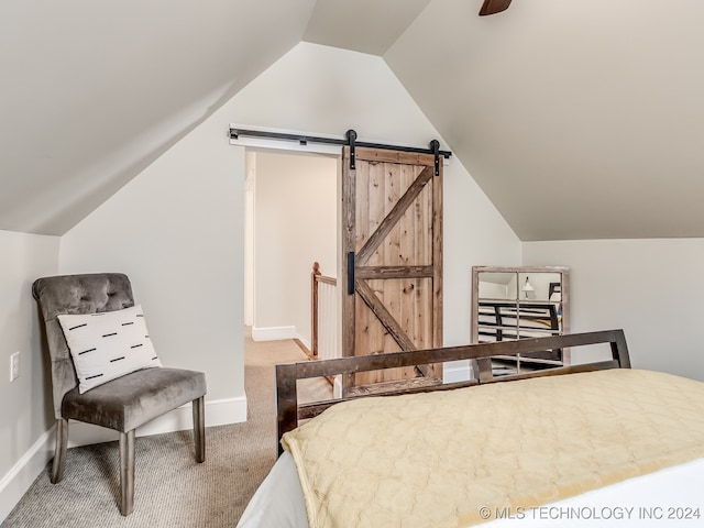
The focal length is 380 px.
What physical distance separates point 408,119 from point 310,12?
113 cm

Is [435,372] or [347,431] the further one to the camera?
[435,372]

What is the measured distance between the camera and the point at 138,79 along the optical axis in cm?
147

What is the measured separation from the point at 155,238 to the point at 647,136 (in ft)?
10.0

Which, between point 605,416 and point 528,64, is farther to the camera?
point 528,64

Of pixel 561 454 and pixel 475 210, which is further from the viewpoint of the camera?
pixel 475 210

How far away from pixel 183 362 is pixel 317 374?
5.56 ft

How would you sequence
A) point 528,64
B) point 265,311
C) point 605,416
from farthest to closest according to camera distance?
point 265,311, point 528,64, point 605,416

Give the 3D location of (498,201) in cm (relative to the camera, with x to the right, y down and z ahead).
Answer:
(136, -57, 352)

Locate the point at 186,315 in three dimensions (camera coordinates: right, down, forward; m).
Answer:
(-1.15, 0.36, 2.65)

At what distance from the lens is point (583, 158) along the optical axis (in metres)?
2.52

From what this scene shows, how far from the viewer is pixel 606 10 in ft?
5.85

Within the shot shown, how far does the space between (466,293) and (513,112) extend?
1575 mm

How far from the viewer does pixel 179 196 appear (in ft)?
8.60

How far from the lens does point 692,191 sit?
219 cm

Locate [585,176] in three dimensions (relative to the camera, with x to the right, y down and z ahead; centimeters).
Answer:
(161, -60, 262)

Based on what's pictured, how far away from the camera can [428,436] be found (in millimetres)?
1062

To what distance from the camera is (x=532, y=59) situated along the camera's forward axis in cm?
224

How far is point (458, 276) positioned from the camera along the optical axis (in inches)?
137

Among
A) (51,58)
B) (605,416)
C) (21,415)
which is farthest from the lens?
(21,415)

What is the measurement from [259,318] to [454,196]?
10.5ft

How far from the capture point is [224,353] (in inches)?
108

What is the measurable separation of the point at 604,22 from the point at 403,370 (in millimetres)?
2577
